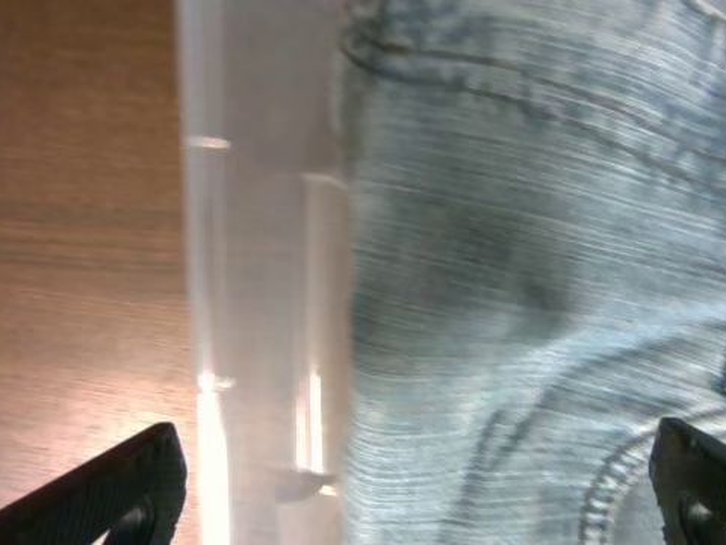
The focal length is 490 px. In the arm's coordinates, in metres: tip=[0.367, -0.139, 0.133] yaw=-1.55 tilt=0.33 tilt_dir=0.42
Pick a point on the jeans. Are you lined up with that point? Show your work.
Jeans: pixel (626, 156)
Where the gripper would land: (458, 308)
Gap right in the image ≈ 0.068 m
Gap up in the image ≈ 0.067 m
Image right, in the arm's axes = (cos(yaw), sin(yaw)) = (cos(-1.55), sin(-1.55)) = (0.021, -1.000)
Image up, in the arm's axes = (-sin(yaw), cos(yaw)) = (1.000, 0.021)
Move = gap right × image right + gap up × image up = 0.068 × (0.021, -1.000) + 0.067 × (1.000, 0.021) = (0.068, -0.067) m
Goal = tip + move = (0.367, -0.139) + (0.068, -0.067) = (0.435, -0.206) m
Distance to move = √(0.068² + (-0.067)²) = 0.095 m
Lined up (within 0.02 m)? 0.095 ≥ 0.02, so no
